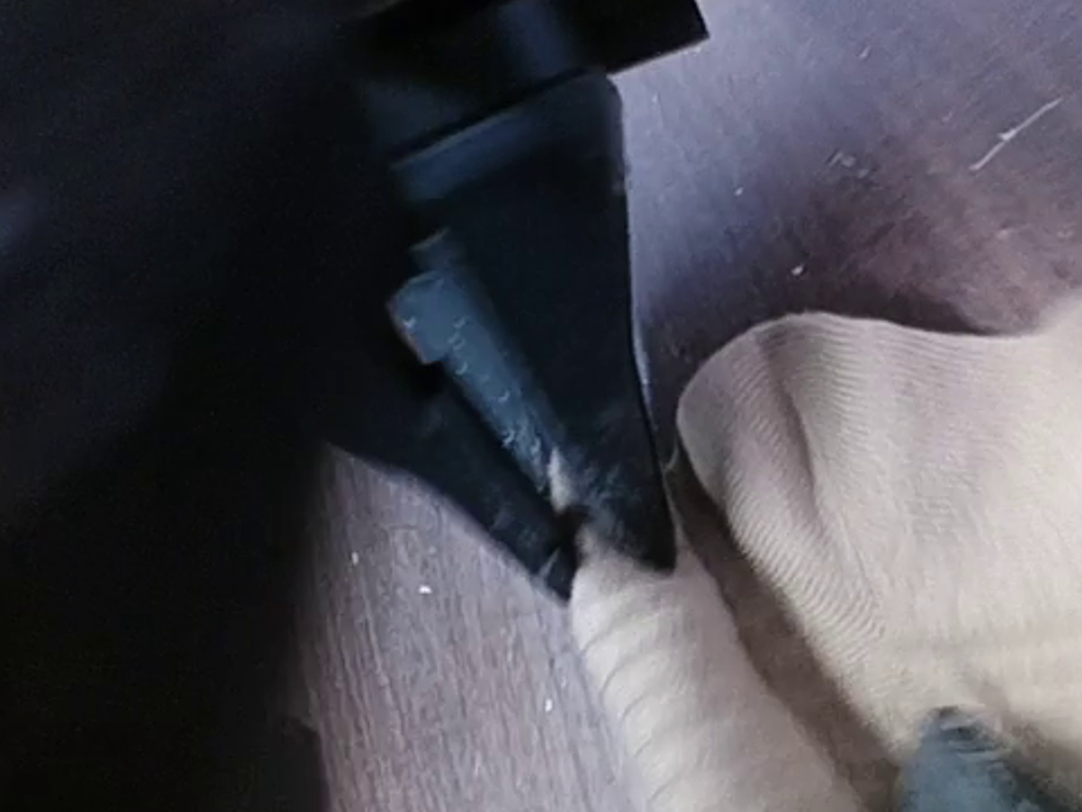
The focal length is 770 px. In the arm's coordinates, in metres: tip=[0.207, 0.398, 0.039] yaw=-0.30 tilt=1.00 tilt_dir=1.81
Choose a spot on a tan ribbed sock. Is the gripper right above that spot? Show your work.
Tan ribbed sock: at (1042, 531)
Going straight down, the gripper lands at: (659, 756)
Gap right in the picture ≈ 0.054 m
Gap up in the picture ≈ 0.027 m
Picture right, in the arm's axes = (cos(yaw), sin(yaw)) = (cos(-0.30), sin(-0.30)) = (0.955, -0.296)
Picture up, in the arm's axes = (-sin(yaw), cos(yaw)) = (0.296, 0.955)
Move = gap right × picture right + gap up × picture up = 0.054 × (0.955, -0.296) + 0.027 × (0.296, 0.955) = (0.060, 0.010) m
New position = tip + move = (0.207, 0.398) + (0.060, 0.010) = (0.267, 0.408) m
Distance to move = √(0.060² + 0.010²) = 0.061 m
Lined up (within 0.02 m)? 0.061 ≥ 0.02, so no
